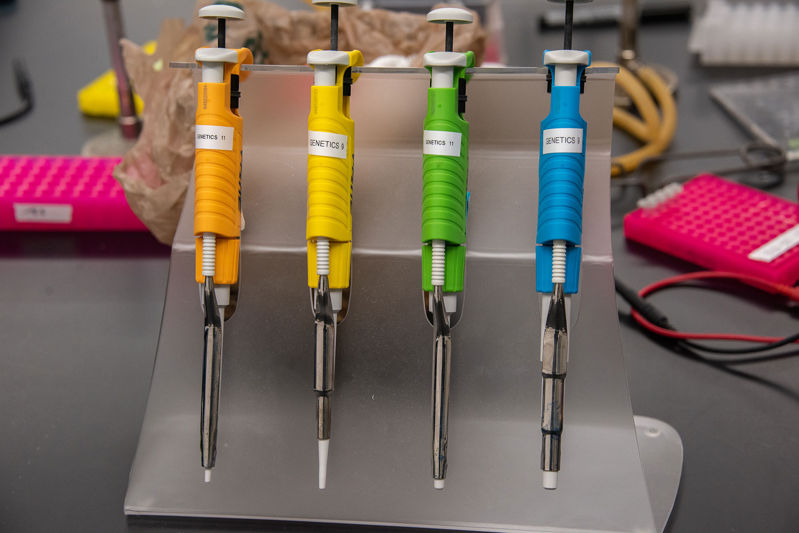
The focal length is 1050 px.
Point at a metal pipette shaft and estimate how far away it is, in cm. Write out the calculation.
Location: (440, 383)
Edges: (440, 285), (440, 487)
Size in pixels = 487 - 285 = 202 px
True size ≈ 10.2 cm
Depth = focal length * true size / size in pixels = 1050 * 10.2 / 202 = 53.0 cm
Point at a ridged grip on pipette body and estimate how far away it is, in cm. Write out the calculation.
Location: (562, 182)
Edges: (550, 290), (569, 50)
Size in pixels = sqrt((569 - 550)^2 + (290 - 50)^2) = 241 px
True size ≈ 11.9 cm
Depth = focal length * true size / size in pixels = 1050 * 11.9 / 241 = 51.8 cm
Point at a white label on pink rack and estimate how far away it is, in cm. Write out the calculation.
Location: (43, 212)
Edges: (13, 212), (71, 213)
Size in pixels = sqrt((71 - 13)^2 + (213 - 212)^2) = 58 px
True size ≈ 4.5 cm
Depth = focal length * true size / size in pixels = 1050 * 4.5 / 58 = 81.5 cm
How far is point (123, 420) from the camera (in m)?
0.649
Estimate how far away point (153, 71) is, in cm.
78.0
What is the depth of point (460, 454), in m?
0.581
